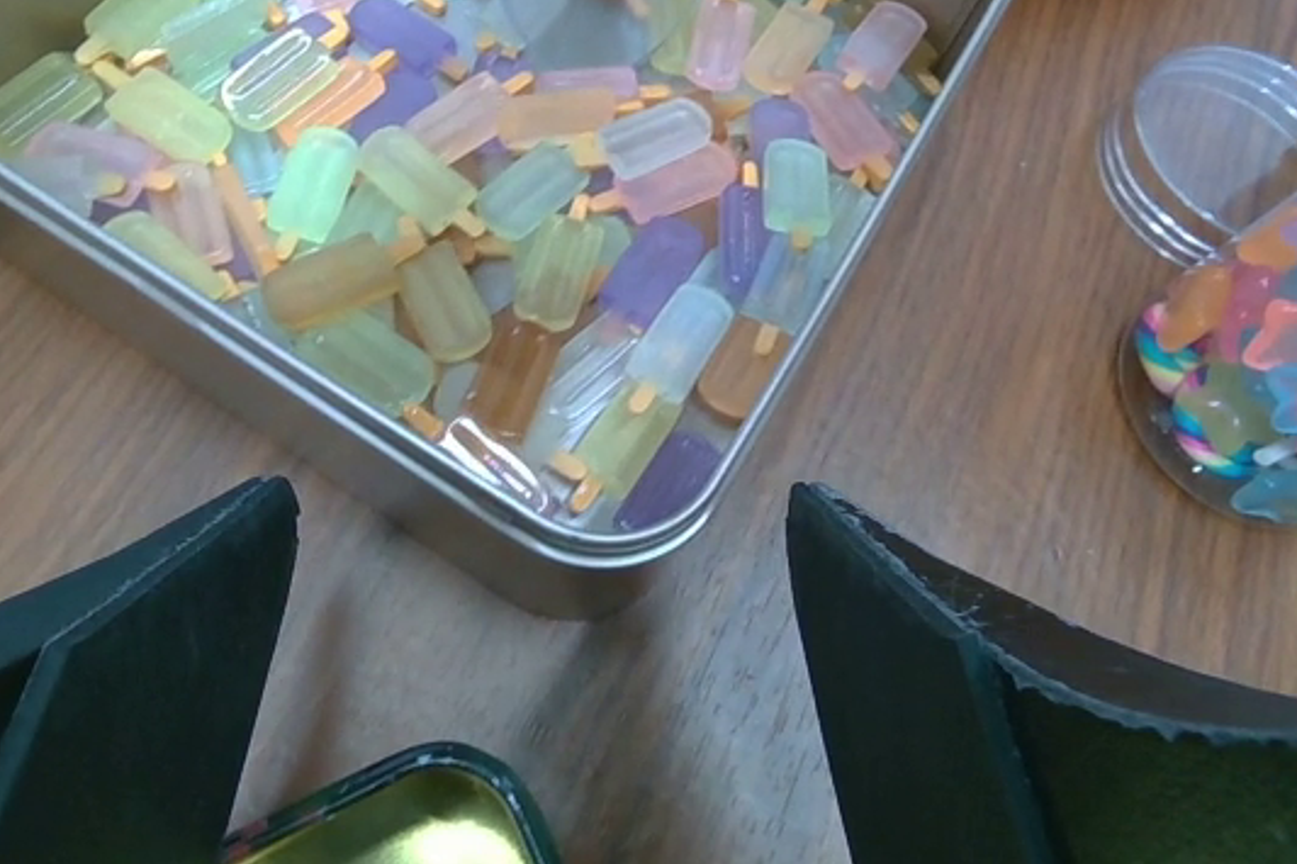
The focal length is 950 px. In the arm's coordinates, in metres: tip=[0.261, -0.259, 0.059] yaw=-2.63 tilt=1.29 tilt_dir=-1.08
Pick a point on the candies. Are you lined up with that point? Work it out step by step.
Candies: at (509, 225)
Going straight down, the gripper lands at: (542, 507)
Offset right in the image: about -0.008 m
Offset up in the image: about 0.077 m
Image right, in the arm's axes = (cos(yaw), sin(yaw)) = (cos(-2.63), sin(-2.63)) = (-0.872, -0.490)
Image up, in the arm's axes = (-sin(yaw), cos(yaw)) = (0.490, -0.872)
Move = offset right * image right + offset up * image up = -0.008 * (-0.872, -0.490) + 0.077 * (0.490, -0.872) = (0.045, -0.063) m
Goal = tip + move = (0.261, -0.259) + (0.045, -0.063) = (0.306, -0.322) m
Length of the move = sqrt(0.045^2 + (-0.063)^2) = 0.077 m
Lined up (within 0.02 m)? 0.077 >= 0.02, so no
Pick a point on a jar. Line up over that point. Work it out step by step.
Jar: at (1237, 320)
Going straight down, the gripper lands at: (542, 507)
Offset right in the image: about 0.143 m
Offset up in the image: about 0.047 m
Image right, in the arm's axes = (cos(yaw), sin(yaw)) = (cos(-2.63), sin(-2.63)) = (-0.872, -0.490)
Image up, in the arm's axes = (-sin(yaw), cos(yaw)) = (0.490, -0.872)
Move = offset right * image right + offset up * image up = 0.143 * (-0.872, -0.490) + 0.047 * (0.490, -0.872) = (-0.102, -0.111) m
Goal = tip + move = (0.261, -0.259) + (-0.102, -0.111) = (0.159, -0.370) m
Length of the move = sqrt((-0.102)^2 + (-0.111)^2) = 0.151 m
Lined up before moving (within 0.02 m)? 0.151 >= 0.02, so no
